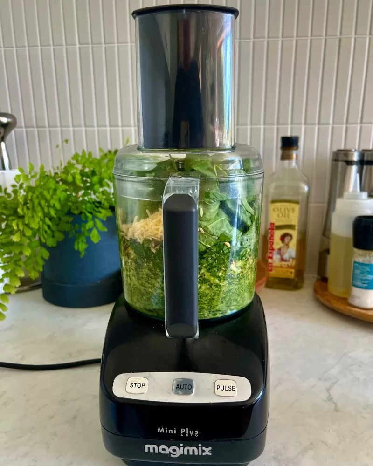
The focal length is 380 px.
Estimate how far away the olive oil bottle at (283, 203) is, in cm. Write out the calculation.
Opposite edges: (290, 135), (282, 289)
Actual span: about 32.3 cm
Span in the image = sqrt((290 - 282)^2 + (289 - 135)^2) = 154 px
Distance from the camera = focal length * actual span / span in the image = 380 * 32.3 / 154 = 79.7 cm
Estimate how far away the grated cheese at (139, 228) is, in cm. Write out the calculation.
Opposite edges: (155, 212), (155, 252)
Actual span: about 4.8 cm
Span in the image = 252 - 212 = 40 px
Distance from the camera = focal length * actual span / span in the image = 380 * 4.8 / 40 = 45.6 cm
